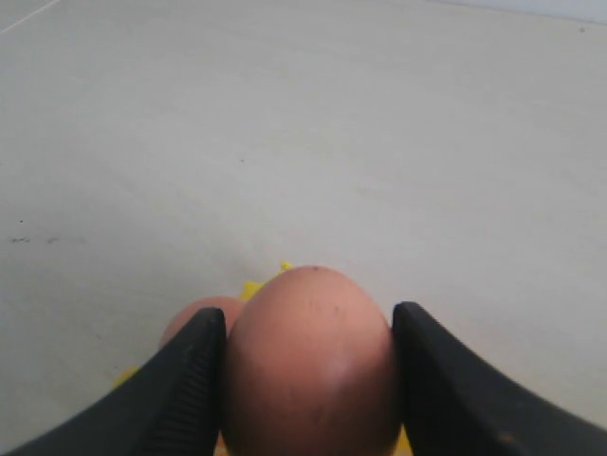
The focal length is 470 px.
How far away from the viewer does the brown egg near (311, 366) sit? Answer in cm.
9.3 cm.
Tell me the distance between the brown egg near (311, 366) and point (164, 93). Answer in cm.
34.6 cm.
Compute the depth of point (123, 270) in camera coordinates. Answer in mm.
270 mm.
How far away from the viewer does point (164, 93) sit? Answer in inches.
15.4 in.
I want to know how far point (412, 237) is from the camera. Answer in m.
0.245 m.
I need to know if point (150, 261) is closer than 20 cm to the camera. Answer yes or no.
No.
